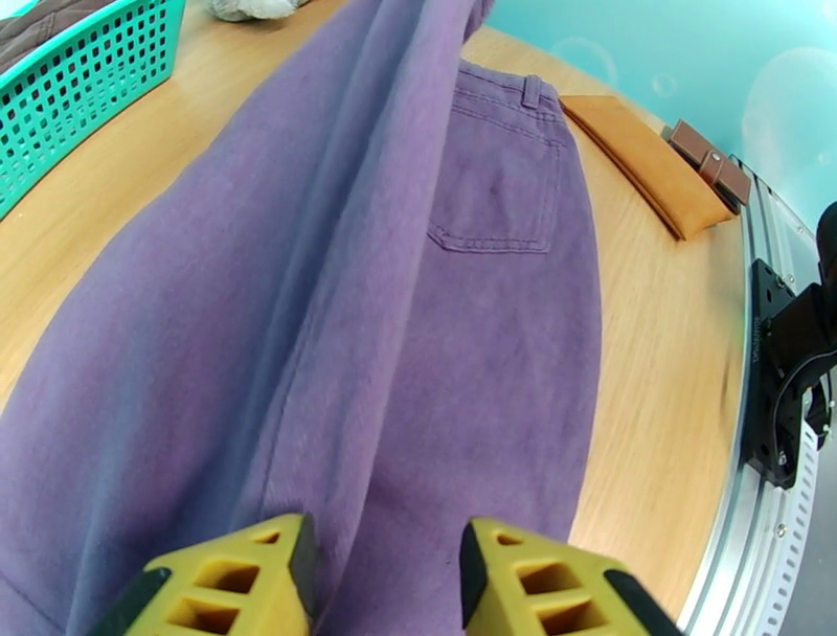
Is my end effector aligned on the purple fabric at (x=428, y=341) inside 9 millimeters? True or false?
false
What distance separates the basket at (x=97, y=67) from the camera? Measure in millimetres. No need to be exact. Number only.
214
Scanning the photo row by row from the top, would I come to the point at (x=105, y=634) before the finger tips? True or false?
false
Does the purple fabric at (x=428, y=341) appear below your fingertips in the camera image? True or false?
false
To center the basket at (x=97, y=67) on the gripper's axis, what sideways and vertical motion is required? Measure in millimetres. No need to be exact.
left 213; up 147
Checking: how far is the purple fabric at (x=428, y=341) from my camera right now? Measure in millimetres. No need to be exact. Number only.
197
